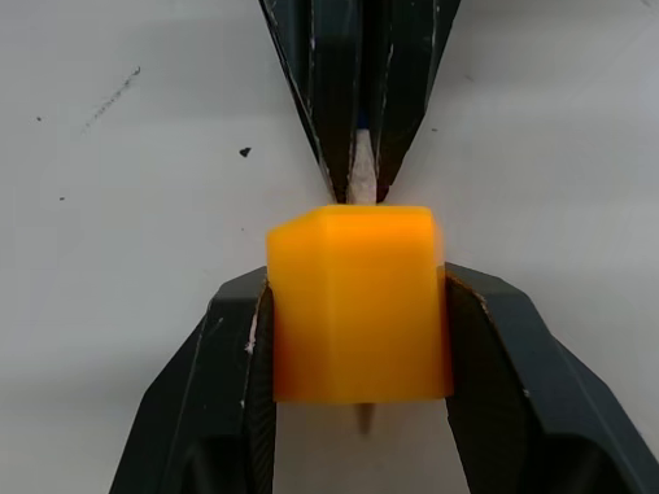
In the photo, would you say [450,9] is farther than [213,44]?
No

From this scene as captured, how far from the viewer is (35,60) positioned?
4.44 inches

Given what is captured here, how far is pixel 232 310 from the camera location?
7.6 cm

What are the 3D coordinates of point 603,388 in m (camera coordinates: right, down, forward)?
(0.034, 0.018, 0.065)

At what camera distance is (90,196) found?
105 mm

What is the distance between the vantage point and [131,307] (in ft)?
0.32

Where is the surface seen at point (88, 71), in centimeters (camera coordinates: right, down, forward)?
(-5.5, -4.0, 11.2)

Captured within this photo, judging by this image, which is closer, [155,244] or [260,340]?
[260,340]

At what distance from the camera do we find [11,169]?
0.10 m

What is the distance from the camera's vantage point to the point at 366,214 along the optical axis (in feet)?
0.26

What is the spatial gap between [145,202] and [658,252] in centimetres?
10.7

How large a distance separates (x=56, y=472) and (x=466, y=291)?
7.9cm

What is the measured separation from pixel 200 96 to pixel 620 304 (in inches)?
3.87

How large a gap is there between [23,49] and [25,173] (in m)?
0.03

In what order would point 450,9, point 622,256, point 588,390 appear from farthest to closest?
point 622,256 > point 450,9 > point 588,390

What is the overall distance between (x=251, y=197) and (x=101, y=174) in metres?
0.03

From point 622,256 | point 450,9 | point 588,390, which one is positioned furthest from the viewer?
point 622,256

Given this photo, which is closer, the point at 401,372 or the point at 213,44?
the point at 401,372

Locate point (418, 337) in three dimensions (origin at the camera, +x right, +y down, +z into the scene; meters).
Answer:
(0.013, 0.014, 0.077)

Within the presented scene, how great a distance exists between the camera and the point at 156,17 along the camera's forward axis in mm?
117

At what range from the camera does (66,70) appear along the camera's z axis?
11.2 centimetres

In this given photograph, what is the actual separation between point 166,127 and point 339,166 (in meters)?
0.04

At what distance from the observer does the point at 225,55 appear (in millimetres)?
115
